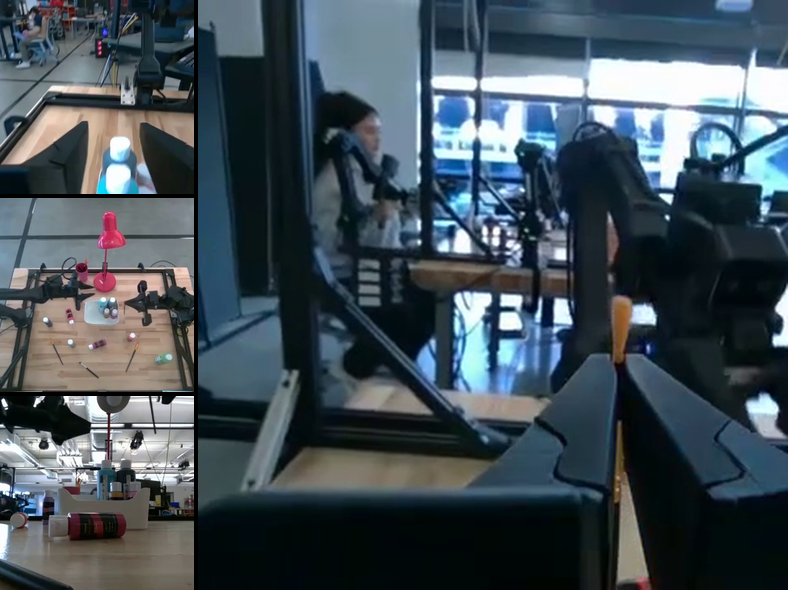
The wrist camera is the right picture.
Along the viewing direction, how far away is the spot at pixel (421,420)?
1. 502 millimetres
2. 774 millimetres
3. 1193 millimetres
2
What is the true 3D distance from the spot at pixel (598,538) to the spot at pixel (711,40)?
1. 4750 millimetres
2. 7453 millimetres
1
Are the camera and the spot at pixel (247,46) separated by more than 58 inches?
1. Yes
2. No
1
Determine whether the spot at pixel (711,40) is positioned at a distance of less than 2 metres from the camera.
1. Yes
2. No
2
